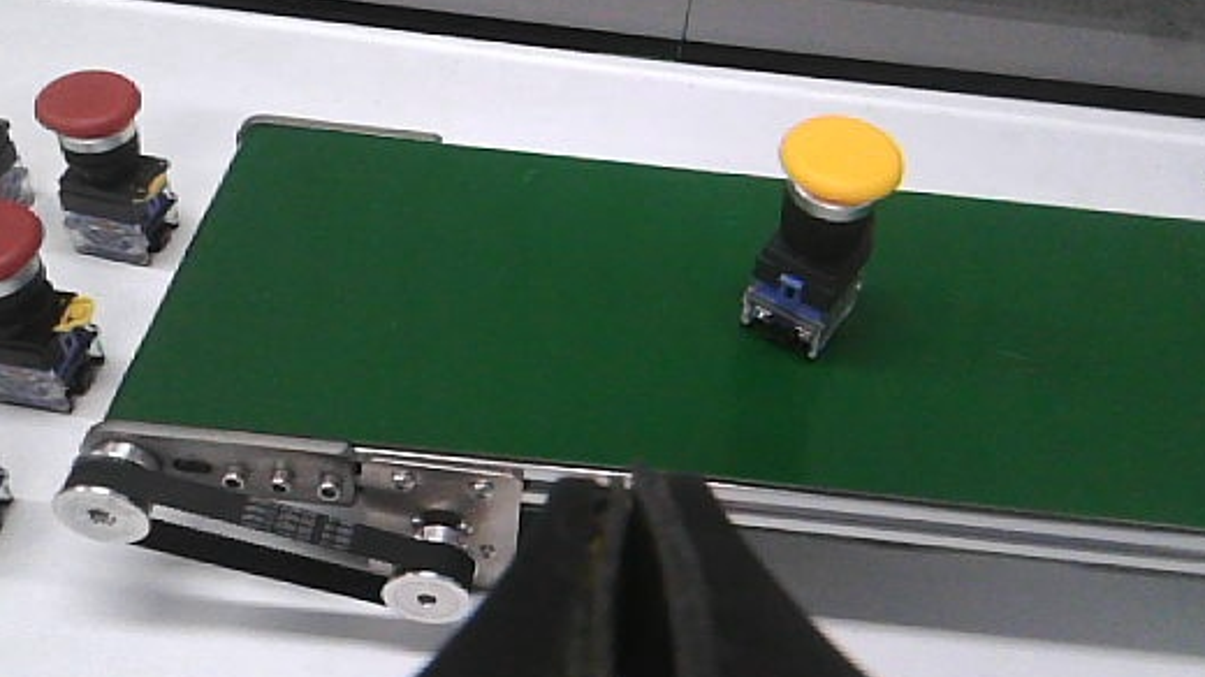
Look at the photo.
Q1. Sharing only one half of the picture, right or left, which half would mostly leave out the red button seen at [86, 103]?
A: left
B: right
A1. B

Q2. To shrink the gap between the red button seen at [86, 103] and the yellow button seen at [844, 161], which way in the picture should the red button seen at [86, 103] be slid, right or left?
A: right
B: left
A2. A

